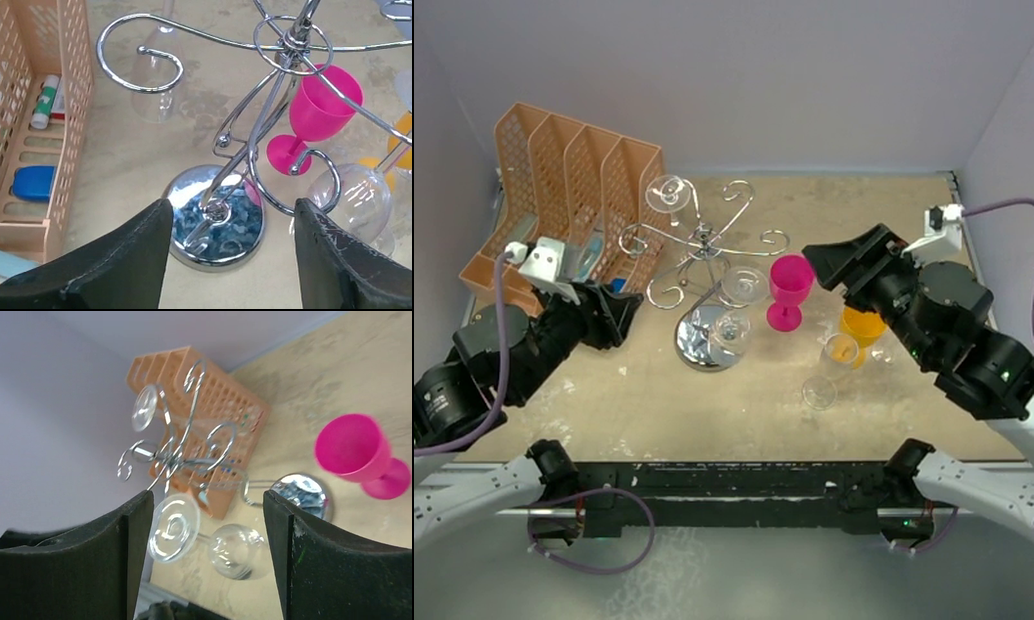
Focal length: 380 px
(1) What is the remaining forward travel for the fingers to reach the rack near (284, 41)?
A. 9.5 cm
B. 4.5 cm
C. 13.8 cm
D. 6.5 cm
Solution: C
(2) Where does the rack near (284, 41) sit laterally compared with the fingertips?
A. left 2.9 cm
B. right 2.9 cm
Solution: B
